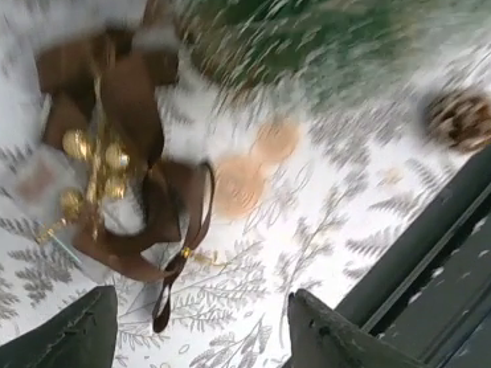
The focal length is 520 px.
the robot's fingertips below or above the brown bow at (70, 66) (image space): Below.
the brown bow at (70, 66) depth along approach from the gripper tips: 14 cm.
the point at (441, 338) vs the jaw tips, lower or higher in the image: Lower.
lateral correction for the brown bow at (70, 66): Left: 6 cm.
